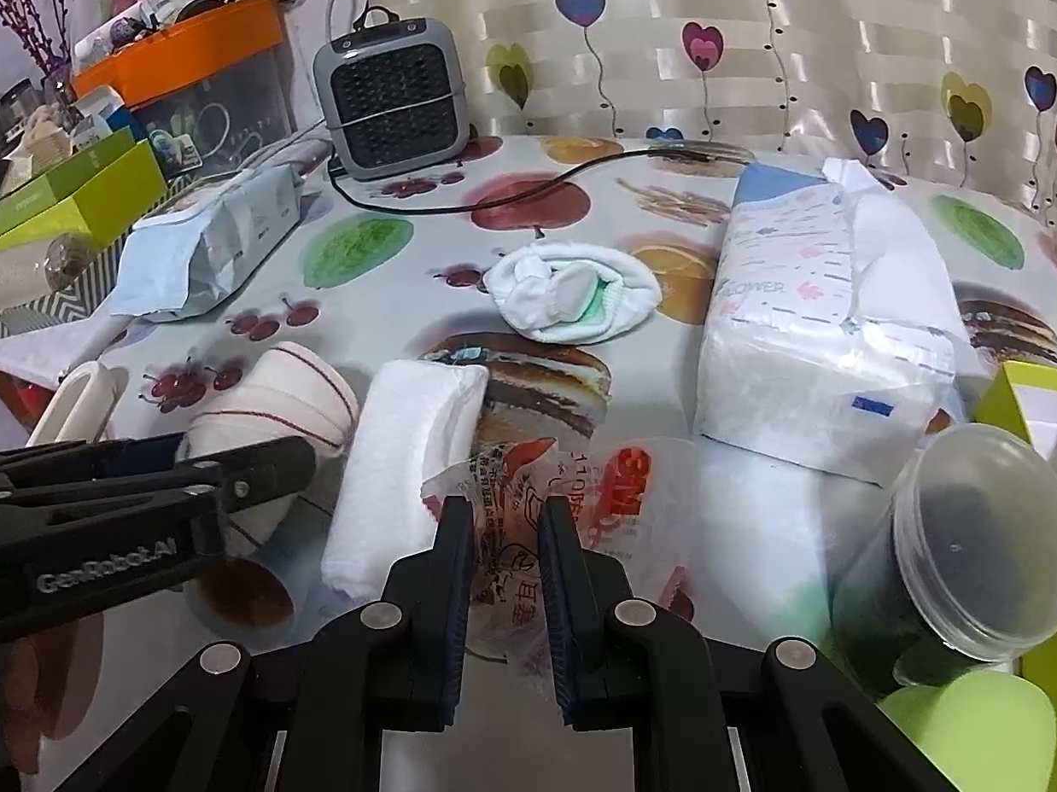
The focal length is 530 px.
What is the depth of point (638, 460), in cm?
12.7
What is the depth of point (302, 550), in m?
0.182
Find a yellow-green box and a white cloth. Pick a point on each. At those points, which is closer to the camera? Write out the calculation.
Yellow-green box: at (102, 211), depth ≈ 40.0 cm
White cloth: at (557, 292), depth ≈ 20.8 cm
Comparison: 20.8 < 40.0
Answer: white cloth
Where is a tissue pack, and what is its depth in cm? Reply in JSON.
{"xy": [196, 246], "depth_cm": 27.5}
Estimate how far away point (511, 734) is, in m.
0.128
